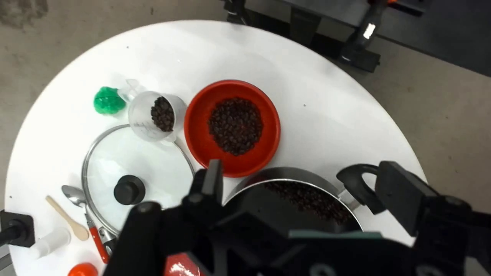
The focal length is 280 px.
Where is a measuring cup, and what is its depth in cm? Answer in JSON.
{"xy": [140, 99], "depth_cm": 54.0}
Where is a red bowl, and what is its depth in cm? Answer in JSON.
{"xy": [241, 165], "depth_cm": 45.8}
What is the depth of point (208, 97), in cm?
45.2
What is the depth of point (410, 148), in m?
0.48
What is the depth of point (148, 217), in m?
0.10
